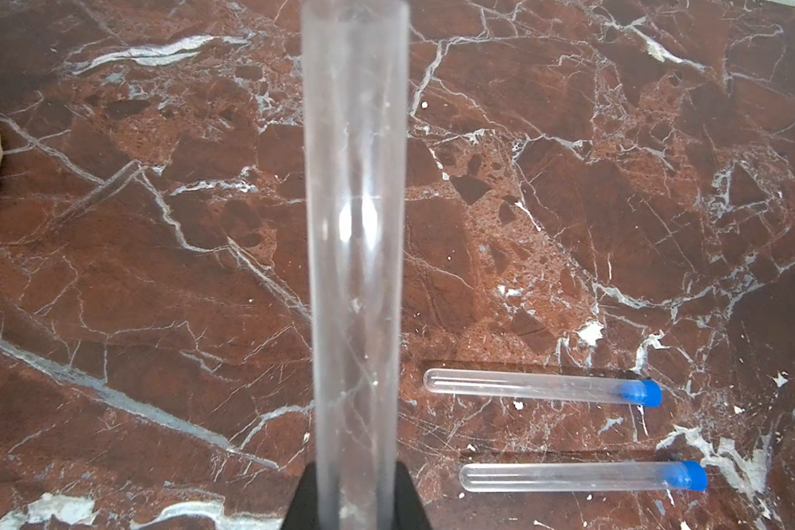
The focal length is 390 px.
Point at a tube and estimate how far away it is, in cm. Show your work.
Location: (599, 390)
Edges: (425, 378), (662, 394)
Apparent size = sqrt((662 - 425)^2 + (394 - 378)^2) = 238 px
Physical size: about 16.0 cm
Depth = focal length * physical size / apparent size = 390 * 16.0 / 238 = 26.2 cm
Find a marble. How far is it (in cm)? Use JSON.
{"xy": [55, 414], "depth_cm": 21.2}
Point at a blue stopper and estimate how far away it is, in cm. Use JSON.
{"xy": [643, 392], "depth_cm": 25.9}
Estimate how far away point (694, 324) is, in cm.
29.9
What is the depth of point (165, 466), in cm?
21.3
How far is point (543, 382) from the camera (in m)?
0.256
